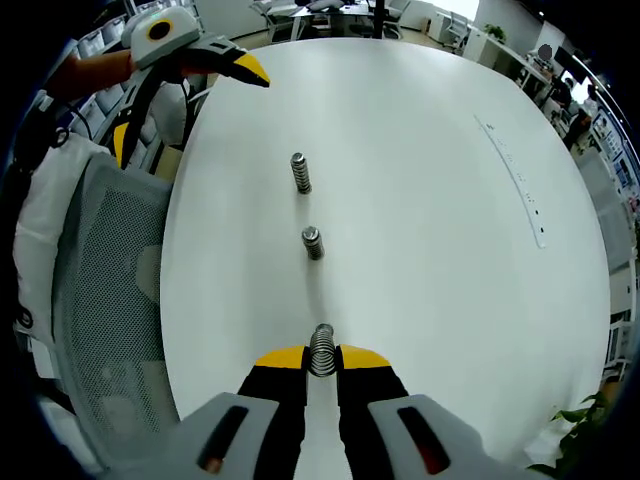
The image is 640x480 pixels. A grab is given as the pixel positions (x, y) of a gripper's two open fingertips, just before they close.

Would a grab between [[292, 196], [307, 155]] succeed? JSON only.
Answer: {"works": true}

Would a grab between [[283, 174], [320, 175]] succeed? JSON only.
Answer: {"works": true}

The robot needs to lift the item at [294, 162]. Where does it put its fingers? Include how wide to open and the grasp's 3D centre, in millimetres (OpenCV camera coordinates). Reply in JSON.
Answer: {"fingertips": [[279, 173], [324, 176]], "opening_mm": 48, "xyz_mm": [-24, -78, 214]}

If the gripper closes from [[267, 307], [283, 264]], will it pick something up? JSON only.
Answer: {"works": false, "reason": "misses"}

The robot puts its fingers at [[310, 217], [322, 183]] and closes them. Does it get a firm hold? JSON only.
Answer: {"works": false, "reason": "misses"}

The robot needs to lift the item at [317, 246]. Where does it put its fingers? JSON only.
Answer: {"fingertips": [[295, 252], [333, 241]]}

